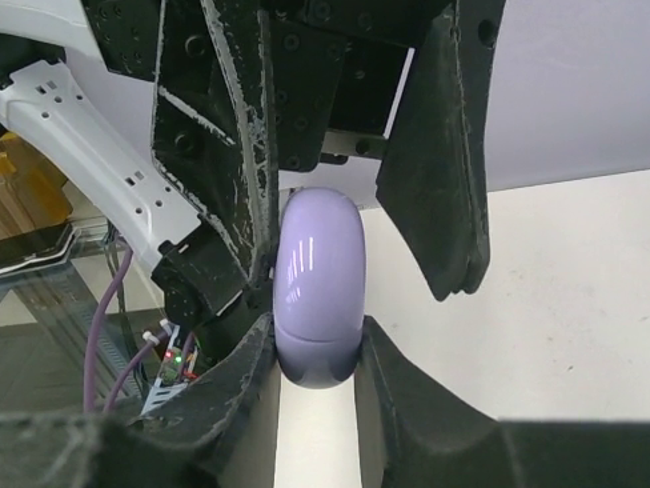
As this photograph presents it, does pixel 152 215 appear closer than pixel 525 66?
Yes

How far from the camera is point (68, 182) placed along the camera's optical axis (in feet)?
2.78

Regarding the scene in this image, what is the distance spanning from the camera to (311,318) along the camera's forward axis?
0.11 m

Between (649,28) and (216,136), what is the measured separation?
661 millimetres

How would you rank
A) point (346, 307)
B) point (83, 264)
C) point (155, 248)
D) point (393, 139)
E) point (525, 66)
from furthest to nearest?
point (83, 264), point (525, 66), point (155, 248), point (393, 139), point (346, 307)

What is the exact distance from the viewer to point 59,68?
17.69 inches

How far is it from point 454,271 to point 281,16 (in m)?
0.09

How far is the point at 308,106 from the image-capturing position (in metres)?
0.18

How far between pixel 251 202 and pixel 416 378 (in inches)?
2.23

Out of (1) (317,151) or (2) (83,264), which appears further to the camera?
(2) (83,264)

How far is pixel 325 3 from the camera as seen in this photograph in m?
0.16

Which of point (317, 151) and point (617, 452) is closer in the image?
point (617, 452)

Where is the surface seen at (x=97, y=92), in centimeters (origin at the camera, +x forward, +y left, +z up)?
(71.9, 31.3, 20.8)

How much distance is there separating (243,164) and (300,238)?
0.03 m

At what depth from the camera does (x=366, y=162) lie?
0.75m

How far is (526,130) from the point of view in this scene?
70.8 centimetres

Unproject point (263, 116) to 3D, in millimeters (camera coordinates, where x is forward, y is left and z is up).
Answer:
(126, 15, 31)

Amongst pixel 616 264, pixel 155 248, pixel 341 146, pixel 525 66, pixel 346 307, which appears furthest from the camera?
pixel 525 66

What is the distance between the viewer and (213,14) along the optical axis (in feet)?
0.43

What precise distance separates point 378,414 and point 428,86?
0.11m

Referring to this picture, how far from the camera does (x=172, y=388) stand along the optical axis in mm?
522

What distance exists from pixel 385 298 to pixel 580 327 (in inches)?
7.46

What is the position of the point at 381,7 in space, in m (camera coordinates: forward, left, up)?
(0.167, -0.018, 0.075)
